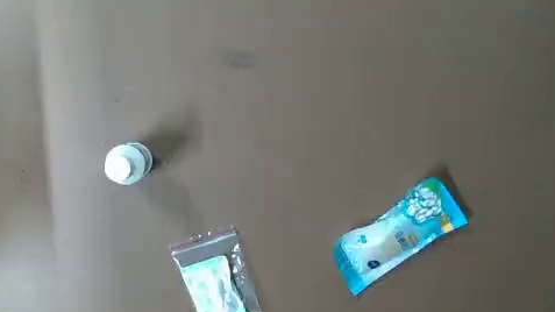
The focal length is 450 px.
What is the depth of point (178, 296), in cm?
61.2
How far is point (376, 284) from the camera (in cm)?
60.6
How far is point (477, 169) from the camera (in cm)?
57.8
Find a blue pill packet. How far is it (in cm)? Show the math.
Pixel: (365, 253)
Edges: (340, 270), (452, 197)
Apparent span = sqrt((452 - 340)**2 + (270 - 197)**2) = 134 px
Physical span ~ 17.1 cm
Distance from the camera = focal length * physical span / apparent span = 450 * 17.1 / 134 = 57.4 cm
